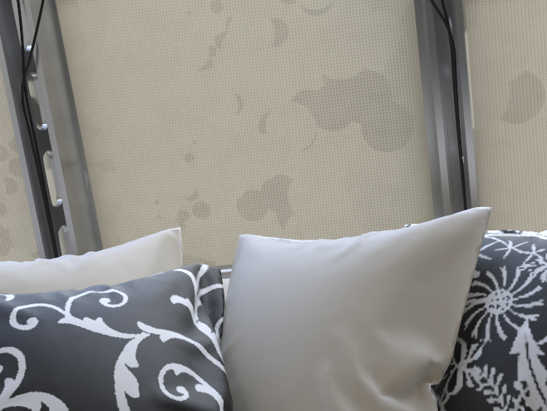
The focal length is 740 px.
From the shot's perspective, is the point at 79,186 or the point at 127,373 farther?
the point at 79,186

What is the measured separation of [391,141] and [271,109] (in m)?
0.46

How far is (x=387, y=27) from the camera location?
101 inches

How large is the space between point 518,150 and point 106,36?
1554 millimetres

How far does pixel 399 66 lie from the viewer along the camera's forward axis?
260 cm

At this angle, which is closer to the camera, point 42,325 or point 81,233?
point 42,325

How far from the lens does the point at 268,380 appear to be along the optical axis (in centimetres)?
121

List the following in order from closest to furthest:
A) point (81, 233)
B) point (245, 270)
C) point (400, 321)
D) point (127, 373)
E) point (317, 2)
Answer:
1. point (127, 373)
2. point (400, 321)
3. point (245, 270)
4. point (317, 2)
5. point (81, 233)

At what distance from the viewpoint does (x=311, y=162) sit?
108 inches

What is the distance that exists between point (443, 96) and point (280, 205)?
0.72 meters

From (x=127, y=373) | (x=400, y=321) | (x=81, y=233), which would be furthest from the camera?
(x=81, y=233)

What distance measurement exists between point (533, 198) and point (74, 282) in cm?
179

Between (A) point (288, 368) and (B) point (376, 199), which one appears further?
(B) point (376, 199)

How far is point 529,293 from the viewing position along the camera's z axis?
1171mm

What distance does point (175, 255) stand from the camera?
5.56 feet

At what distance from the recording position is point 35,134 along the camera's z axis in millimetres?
2660

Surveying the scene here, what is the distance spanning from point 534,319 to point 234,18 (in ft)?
5.90

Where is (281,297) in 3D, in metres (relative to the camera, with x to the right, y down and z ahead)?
(0.01, 0.16, 1.29)

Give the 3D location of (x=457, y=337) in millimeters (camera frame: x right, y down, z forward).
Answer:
(302, 216, 1218)

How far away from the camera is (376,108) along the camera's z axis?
8.70 feet

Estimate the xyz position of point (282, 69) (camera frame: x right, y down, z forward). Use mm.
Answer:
(32, -493, 2655)

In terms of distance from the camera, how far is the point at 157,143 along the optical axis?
279 centimetres

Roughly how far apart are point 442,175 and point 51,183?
1.52 m
